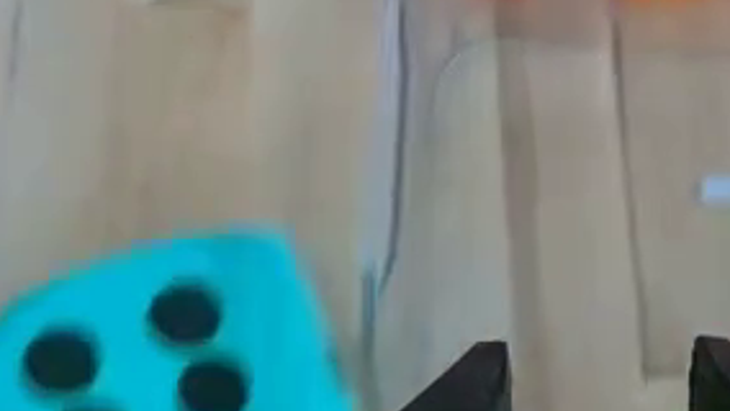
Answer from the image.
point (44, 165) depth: 306mm
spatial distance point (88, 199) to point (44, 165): 19mm
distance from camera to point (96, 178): 303mm
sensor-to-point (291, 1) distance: 317mm
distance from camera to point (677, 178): 292mm
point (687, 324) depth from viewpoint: 278mm
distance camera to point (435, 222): 293mm
